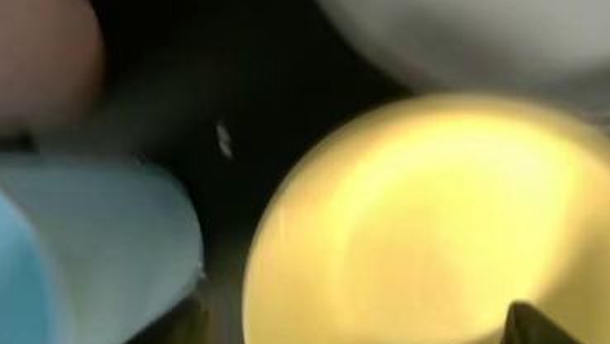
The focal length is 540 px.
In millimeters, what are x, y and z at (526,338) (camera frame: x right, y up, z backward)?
(33, -25, -80)

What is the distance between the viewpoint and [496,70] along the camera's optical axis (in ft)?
0.539

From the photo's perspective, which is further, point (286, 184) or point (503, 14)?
point (286, 184)

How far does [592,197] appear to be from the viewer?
15.6 centimetres

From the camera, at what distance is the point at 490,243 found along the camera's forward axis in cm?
17.0

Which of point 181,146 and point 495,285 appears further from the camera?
point 181,146

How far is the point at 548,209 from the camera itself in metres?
0.163

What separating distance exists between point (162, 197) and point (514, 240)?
0.118 m

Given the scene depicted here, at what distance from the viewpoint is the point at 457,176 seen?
6.72 inches

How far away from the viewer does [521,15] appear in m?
0.160

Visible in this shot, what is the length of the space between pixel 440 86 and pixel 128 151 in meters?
0.120

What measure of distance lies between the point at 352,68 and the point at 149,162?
0.283 feet

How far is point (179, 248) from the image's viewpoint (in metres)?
0.191

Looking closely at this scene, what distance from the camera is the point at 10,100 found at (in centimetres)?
17.0

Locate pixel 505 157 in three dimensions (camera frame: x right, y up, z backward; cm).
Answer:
(6.4, 0.4, -16.6)

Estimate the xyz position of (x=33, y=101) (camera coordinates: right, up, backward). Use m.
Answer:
(-0.088, 0.023, -0.181)

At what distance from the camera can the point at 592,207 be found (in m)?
0.157

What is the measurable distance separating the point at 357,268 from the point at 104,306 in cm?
7.9

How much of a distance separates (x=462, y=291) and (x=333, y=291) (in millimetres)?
43

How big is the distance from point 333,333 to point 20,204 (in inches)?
4.10

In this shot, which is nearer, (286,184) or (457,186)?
(457,186)
